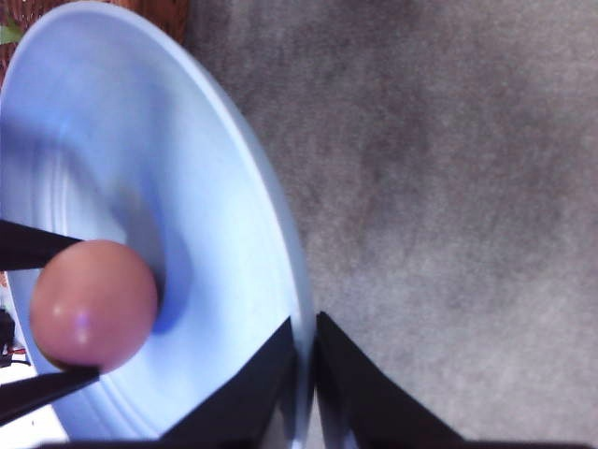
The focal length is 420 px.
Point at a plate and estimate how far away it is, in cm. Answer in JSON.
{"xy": [127, 149], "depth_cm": 18.3}
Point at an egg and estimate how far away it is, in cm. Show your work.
Location: (94, 298)
Edges: (86, 366), (101, 240)
Apparent size = √((101 - 86)² + (366 - 240)²) = 127 px
True size ≈ 5.1 cm
Distance = focal length · true size / apparent size = 420 · 5.1 / 127 = 16.9 cm
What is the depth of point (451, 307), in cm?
18.9
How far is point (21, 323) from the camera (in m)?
0.212
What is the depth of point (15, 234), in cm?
17.6
